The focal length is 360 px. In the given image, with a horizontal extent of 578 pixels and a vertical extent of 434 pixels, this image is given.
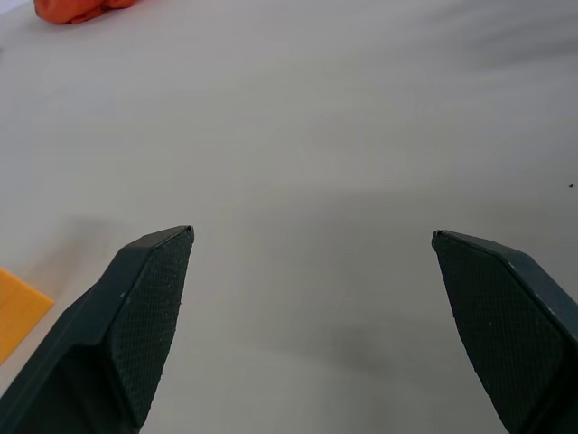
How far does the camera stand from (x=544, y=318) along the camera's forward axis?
0.201 ft

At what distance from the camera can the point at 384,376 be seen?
10.1 centimetres

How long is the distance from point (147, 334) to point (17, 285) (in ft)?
0.42

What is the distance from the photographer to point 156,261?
0.07m

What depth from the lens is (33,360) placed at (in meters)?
0.05

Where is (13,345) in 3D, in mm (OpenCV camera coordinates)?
(-128, 59, 163)

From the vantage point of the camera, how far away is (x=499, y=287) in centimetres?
7.3

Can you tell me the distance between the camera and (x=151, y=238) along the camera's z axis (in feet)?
0.28

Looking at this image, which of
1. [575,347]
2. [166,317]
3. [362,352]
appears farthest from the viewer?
[362,352]

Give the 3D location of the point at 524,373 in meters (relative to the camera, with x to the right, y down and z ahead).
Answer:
(0.043, 0.029, 0.065)

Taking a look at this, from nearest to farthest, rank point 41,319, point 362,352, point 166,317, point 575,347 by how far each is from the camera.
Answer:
point 575,347
point 166,317
point 362,352
point 41,319

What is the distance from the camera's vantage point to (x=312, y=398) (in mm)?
109

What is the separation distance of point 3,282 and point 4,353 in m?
0.04

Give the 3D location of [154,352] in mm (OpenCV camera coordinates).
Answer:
(-28, 28, 73)

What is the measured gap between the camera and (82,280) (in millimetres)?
186

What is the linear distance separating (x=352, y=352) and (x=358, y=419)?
2.3 cm

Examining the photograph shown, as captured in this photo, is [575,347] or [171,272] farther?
[171,272]

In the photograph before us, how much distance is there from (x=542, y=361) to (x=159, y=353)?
73 mm

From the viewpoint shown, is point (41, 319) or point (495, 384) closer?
point (495, 384)

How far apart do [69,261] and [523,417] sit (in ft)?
0.70

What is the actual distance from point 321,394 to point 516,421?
2.23 inches

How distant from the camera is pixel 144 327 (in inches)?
2.68

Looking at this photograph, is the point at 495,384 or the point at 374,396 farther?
the point at 374,396
